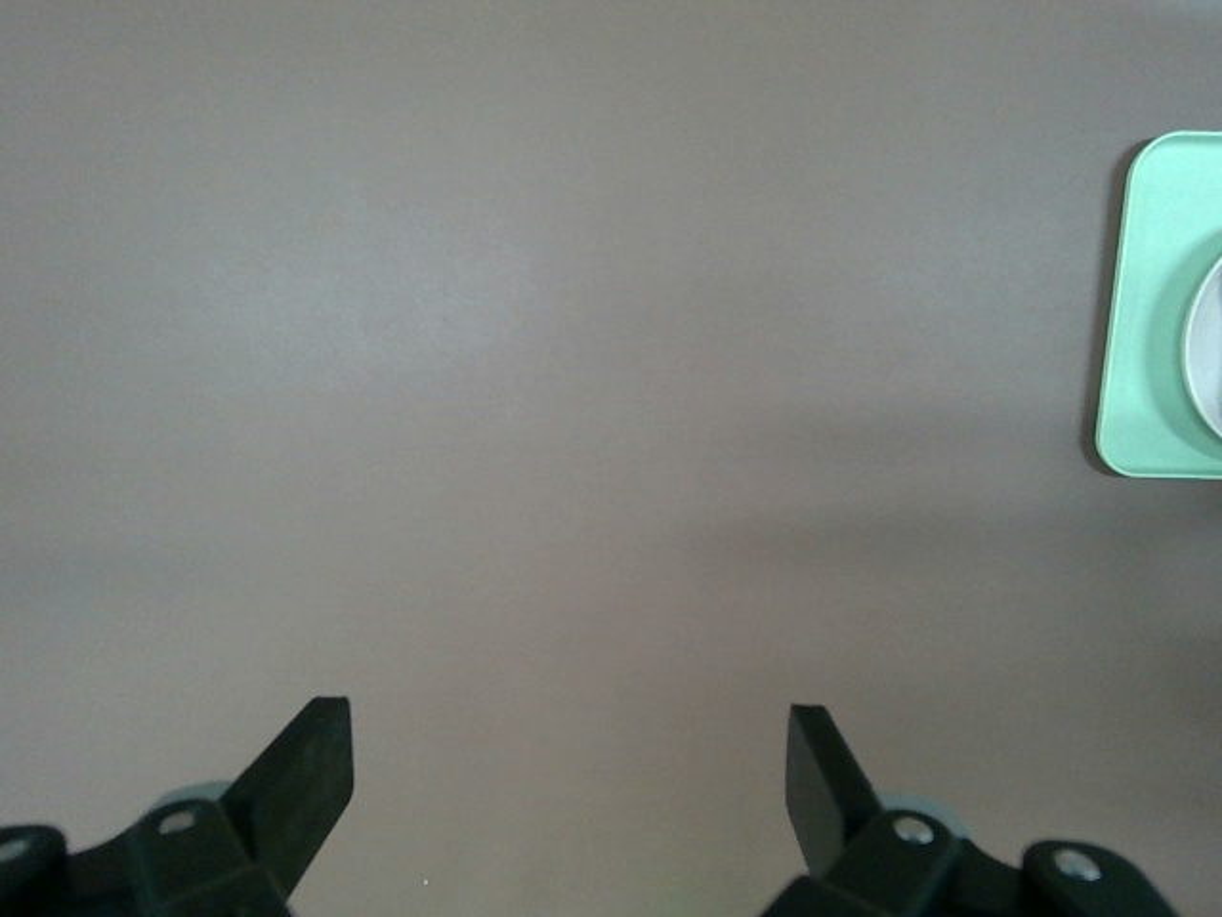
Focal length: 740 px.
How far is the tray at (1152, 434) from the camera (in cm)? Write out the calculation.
Physical span ≈ 26.5 cm
Edges: (1158, 138), (1158, 476)
Span in pixels = 476 − 138 = 338 px
Depth = focal length × physical span ÷ span in pixels = 740 × 26.5 ÷ 338 = 58.0 cm
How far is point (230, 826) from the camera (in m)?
0.107
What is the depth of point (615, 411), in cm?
60.0
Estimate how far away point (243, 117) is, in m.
0.569
